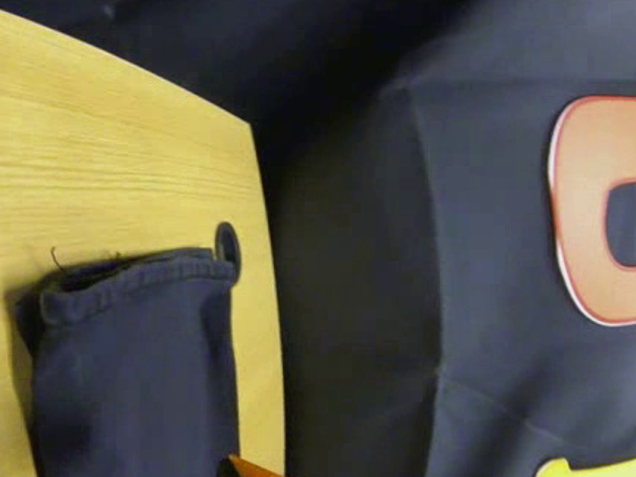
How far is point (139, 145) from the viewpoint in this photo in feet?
0.794

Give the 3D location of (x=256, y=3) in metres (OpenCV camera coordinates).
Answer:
(-0.043, -0.325, 0.517)

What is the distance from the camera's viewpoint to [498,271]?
48.3 centimetres

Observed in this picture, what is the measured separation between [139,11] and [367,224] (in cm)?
40.4

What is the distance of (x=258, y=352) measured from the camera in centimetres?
41.8

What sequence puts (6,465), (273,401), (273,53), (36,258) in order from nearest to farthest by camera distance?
1. (6,465)
2. (36,258)
3. (273,401)
4. (273,53)

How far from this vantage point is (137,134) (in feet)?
0.799

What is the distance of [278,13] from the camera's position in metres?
0.518

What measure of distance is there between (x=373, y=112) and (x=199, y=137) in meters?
0.229

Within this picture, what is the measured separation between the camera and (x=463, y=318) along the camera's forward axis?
1.594 feet

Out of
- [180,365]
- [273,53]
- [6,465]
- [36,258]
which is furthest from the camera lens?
[273,53]

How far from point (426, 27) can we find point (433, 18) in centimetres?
1.8

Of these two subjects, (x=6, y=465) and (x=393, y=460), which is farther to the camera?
(x=393, y=460)

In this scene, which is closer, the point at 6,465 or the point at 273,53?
the point at 6,465

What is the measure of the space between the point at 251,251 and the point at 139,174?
0.203 meters

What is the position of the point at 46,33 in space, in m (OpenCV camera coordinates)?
(-0.111, -0.113, 0.172)

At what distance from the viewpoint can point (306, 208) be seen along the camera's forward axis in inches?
20.12

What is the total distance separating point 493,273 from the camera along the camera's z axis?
483mm

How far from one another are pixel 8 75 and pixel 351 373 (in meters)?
0.457

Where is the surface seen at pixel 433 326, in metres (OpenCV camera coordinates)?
(0.128, 0.098, 0.488)

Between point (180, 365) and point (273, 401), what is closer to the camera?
point (180, 365)

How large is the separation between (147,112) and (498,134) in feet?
1.232

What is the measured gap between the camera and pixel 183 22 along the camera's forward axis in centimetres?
53.2
